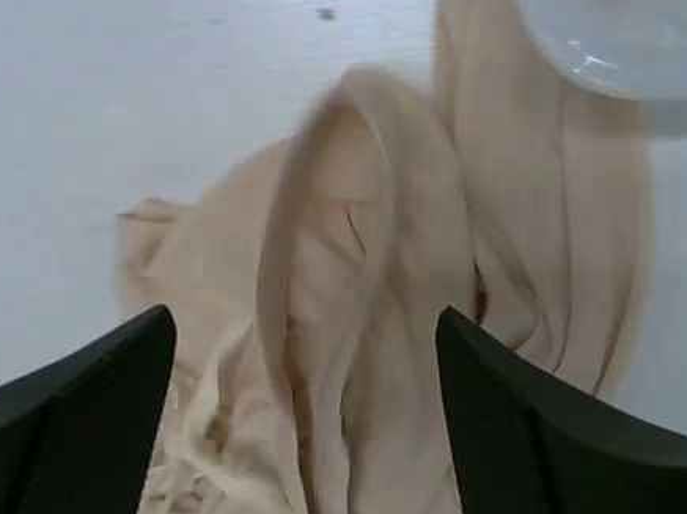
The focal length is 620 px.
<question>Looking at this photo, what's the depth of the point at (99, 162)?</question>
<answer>Approximately 33.9 cm.</answer>
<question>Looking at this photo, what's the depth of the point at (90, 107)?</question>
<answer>Approximately 33.1 cm.</answer>
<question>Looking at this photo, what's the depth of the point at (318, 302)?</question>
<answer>Approximately 32.3 cm.</answer>
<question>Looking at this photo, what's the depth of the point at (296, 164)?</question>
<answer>Approximately 30.2 cm.</answer>
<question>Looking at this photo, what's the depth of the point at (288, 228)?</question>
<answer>Approximately 30.9 cm.</answer>
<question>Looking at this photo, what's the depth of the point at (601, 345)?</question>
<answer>Approximately 30.4 cm.</answer>
